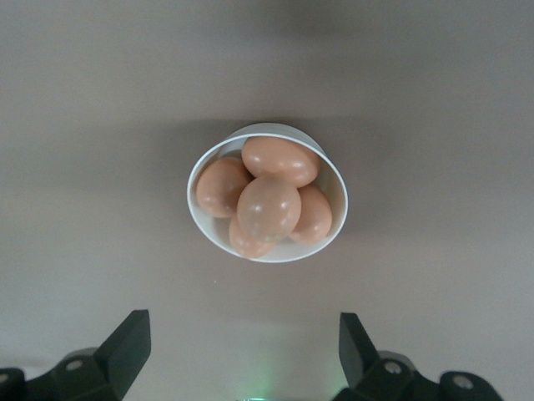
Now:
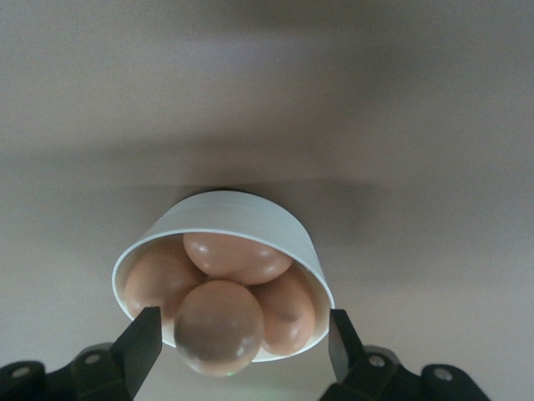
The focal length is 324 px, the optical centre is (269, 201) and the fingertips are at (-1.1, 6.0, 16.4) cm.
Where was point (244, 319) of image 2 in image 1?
[288, 199]
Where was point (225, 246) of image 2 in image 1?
[275, 150]
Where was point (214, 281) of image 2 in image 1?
[264, 176]
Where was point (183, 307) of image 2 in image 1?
[244, 192]
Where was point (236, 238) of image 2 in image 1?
[285, 141]
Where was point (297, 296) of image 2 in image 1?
[320, 203]
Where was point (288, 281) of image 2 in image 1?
[314, 191]
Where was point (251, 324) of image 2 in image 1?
[292, 204]
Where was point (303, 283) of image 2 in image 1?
[324, 196]
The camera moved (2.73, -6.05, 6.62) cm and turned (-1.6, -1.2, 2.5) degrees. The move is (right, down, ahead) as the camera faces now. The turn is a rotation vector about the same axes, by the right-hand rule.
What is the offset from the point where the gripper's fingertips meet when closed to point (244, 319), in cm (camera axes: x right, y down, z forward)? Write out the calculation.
Same point in image 1: (288, 199)
Lens distortion: small
Without the rotation = (288, 199) rotated by (1.6, 1.2, -2.5) degrees = (295, 189)
Parallax in y = 189 - 319 = -130 px
Pixels from centre = 189 - 201 = -12 px
Depth = (focal length × move down - pixels from centre × move ahead) / parallax = (324 × (-6.05) - (-12) × 6.62) / (-130) = (-1960.2 - (-79.44)) / (-130) = -1880.76 / (-130) = 14.5 cm
Right of the camera = (x - centre x) × depth / focal length = (244 - 269) × 14.5 / 324 = -1.1 cm
Down from the camera = (y - centre y) × depth / focal length = (319 - 201) × 14.5 / 324 = 5.3 cm
Offset = (right, down, depth) - fingertips = (-1.1, 5.3, 14.5) - (-1.1, 6.0, 16.4) = (0.0, -0.7, -1.9) cm
Between the fingers? yes
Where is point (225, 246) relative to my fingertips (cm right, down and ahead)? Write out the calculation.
Same point in image 1: (275, 150)
Lens distortion: small
Without the rotation = (275, 150) rotated by (1.6, 1.2, -2.5) degrees = (279, 140)
Parallax in y = 140 - 246 = -106 px
Pixels from centre = 140 - 201 = -61 px
Depth = (focal length × move down - pixels from centre × move ahead) / parallax = (324 × (-6.05) - (-61) × 6.62) / (-106) = (-1960.2 - (-403.82)) / (-106) = -1556.38 / (-106) = 14.7 cm
Right of the camera = (x - centre x) × depth / focal length = (225 - 269) × 14.7 / 324 = -2.0 cm
Down from the camera = (y - centre y) × depth / focal length = (246 - 201) × 14.7 / 324 = 2.0 cm
Offset = (right, down, depth) - fingertips = (-2.0, 2.0, 14.7) - (-1.1, 6.0, 16.4) = (-0.9, -4.0, -1.7) cm
Between the fingers? no
